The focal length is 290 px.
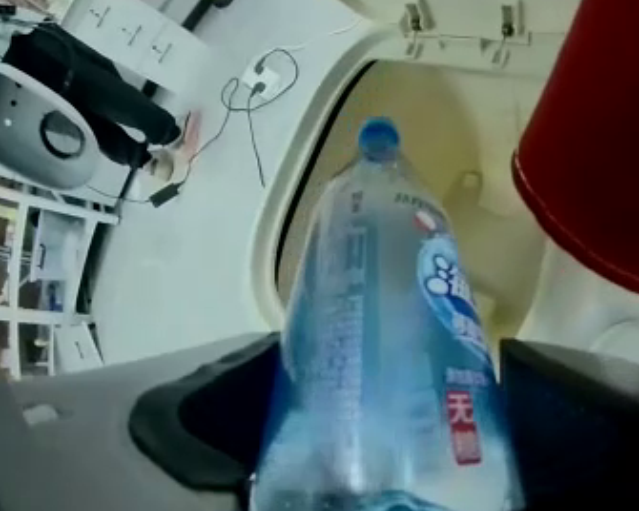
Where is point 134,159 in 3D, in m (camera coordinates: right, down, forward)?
(-0.807, -0.372, 1.140)

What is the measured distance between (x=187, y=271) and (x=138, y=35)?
47.48 inches

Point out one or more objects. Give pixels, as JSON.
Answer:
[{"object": "plastic bottle", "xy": [376, 330]}]

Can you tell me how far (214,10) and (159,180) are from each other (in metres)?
1.131

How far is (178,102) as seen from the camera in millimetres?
1414

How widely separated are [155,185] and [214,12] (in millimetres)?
1132

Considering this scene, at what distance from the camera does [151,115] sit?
3.214 ft

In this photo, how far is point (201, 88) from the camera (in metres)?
1.255

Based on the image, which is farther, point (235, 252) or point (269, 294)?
point (235, 252)

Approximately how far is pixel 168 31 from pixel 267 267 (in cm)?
170.6

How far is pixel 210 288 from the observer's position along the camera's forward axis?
3.223 ft

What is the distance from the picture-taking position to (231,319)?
89.8 cm

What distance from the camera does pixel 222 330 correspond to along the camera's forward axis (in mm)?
928

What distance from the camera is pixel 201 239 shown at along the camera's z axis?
104.5 cm

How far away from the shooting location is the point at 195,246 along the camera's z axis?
1066 millimetres

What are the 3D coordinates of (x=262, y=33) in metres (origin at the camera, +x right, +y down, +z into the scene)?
(-0.287, -0.906, 1.009)
